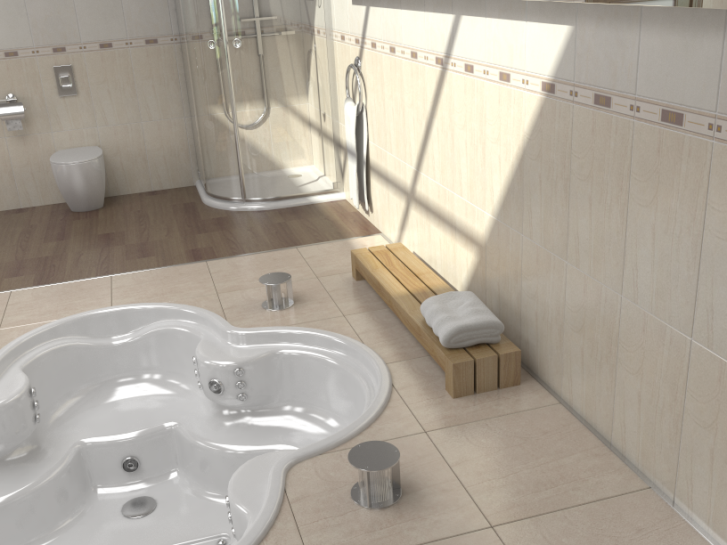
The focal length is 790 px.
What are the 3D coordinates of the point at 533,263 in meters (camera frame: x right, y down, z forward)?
(0.59, -0.03, 2.78)

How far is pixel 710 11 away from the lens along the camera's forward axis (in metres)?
1.78

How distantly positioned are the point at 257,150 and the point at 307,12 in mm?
892

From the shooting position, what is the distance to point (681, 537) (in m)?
2.06

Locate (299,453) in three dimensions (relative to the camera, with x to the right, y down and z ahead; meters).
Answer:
(-0.20, 0.57, 2.47)

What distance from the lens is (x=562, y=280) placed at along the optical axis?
102 inches

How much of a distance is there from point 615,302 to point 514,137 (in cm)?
74

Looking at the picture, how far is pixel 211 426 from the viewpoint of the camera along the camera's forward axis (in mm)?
3419

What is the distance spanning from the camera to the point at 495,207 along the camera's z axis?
3008mm

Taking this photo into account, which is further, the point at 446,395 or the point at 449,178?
the point at 449,178

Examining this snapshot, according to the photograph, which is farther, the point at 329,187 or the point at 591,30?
the point at 329,187

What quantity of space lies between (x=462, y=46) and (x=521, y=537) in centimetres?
185

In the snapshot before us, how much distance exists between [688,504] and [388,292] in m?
1.53

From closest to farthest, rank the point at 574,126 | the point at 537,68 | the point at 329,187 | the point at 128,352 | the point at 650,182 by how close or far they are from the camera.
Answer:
the point at 650,182
the point at 574,126
the point at 537,68
the point at 128,352
the point at 329,187

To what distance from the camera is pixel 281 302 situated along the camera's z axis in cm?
359

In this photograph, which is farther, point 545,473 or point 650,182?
point 545,473

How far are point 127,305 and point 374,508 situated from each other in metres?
1.91

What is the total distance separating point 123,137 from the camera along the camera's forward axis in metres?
5.55

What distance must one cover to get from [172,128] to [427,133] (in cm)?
266

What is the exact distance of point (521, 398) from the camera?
108 inches

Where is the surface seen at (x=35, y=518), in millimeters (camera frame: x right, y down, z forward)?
(-1312, 985, 3110)

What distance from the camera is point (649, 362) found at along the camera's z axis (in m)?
2.20

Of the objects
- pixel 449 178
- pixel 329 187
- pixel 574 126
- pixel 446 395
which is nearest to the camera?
pixel 574 126
